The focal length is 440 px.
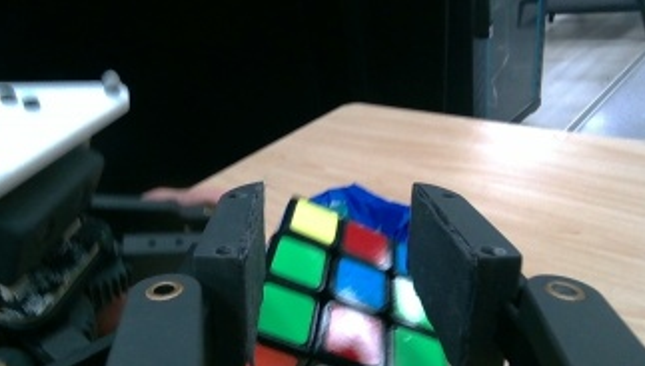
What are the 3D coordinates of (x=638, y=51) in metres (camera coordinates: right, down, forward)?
(1.832, -0.766, 2.612)

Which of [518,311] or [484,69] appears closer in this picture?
[518,311]

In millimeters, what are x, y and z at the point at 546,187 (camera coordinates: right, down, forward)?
(211, 4, 420)

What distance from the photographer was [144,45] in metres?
1.05

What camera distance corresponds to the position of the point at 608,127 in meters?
1.85

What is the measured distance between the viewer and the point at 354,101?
156.2 centimetres

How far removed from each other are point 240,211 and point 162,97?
43.93 inches

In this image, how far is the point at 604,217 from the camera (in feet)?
1.21

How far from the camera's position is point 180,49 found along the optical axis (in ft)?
3.67

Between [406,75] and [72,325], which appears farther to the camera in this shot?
[406,75]

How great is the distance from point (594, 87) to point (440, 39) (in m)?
1.31

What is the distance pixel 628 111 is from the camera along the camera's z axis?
76.79 inches

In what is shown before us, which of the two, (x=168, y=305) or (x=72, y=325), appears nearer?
(x=168, y=305)

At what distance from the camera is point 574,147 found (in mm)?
475

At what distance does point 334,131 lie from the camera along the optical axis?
0.63 meters

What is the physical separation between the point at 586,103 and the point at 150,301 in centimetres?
241.9

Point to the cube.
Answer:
(334, 329)

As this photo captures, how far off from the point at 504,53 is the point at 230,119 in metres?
1.08
